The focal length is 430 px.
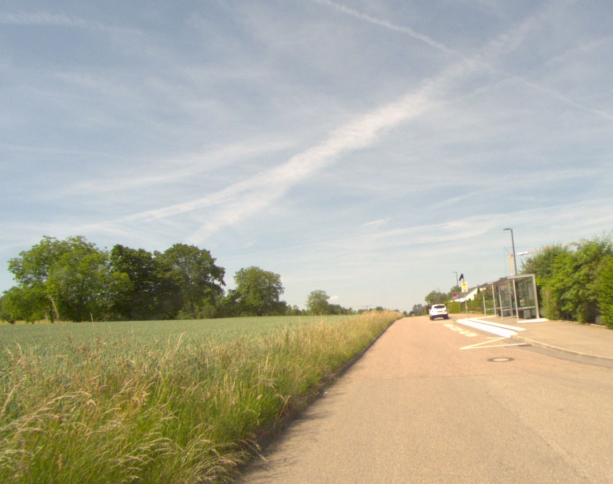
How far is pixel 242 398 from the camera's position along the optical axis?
5.43 meters

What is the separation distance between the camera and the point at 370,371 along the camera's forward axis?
1136 centimetres

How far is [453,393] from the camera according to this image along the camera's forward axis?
769cm

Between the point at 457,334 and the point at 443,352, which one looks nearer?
the point at 443,352

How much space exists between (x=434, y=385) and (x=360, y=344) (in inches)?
276

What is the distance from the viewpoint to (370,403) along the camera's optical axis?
7426 millimetres

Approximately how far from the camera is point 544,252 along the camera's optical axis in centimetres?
2375

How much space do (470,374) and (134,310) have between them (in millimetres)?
72837

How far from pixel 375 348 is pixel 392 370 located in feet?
23.5

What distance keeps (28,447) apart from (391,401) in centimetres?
596

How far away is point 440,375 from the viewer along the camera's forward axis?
982 centimetres

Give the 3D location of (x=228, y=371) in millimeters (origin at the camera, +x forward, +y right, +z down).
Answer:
(6212, -1046, 1837)

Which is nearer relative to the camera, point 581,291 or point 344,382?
point 344,382

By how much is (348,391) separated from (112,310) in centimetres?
7817

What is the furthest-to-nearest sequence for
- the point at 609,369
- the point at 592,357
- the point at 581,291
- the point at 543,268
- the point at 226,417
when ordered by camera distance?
the point at 543,268, the point at 581,291, the point at 592,357, the point at 609,369, the point at 226,417

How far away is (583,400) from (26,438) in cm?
741

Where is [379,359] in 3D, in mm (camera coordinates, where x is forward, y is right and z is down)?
(14045, 2517, 3984)

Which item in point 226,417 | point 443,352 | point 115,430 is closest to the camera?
point 115,430

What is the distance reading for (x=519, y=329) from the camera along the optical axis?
60.4 ft

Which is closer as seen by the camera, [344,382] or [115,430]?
[115,430]

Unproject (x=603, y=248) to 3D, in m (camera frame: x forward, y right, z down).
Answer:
(15.26, 11.88, 0.08)

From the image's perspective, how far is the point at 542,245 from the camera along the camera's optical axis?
79.1ft

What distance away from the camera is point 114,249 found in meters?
77.5
